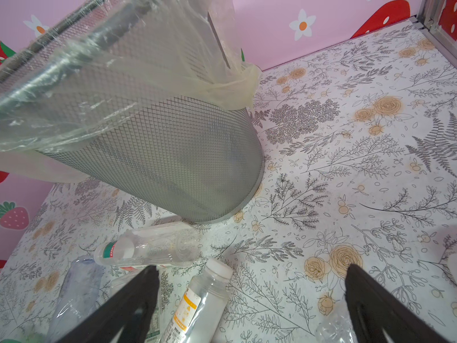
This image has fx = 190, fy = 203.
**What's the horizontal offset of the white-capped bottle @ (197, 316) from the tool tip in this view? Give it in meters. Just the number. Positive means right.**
-0.070

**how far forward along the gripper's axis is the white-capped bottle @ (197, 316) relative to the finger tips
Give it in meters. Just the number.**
0.075

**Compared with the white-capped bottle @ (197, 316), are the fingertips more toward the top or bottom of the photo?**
top

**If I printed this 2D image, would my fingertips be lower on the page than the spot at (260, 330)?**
no

